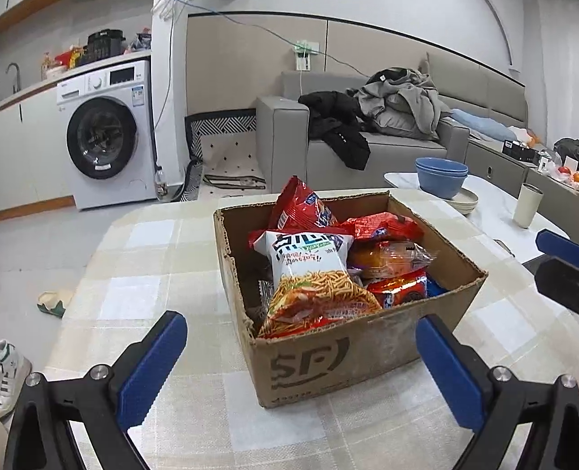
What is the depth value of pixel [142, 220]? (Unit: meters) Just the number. 0.576
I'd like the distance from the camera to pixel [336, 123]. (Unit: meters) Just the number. 1.774
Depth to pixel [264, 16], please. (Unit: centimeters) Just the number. 205.1
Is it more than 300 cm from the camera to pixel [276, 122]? No
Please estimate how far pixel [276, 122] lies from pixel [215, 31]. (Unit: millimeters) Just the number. 1421
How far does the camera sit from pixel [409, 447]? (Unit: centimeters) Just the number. 20.2
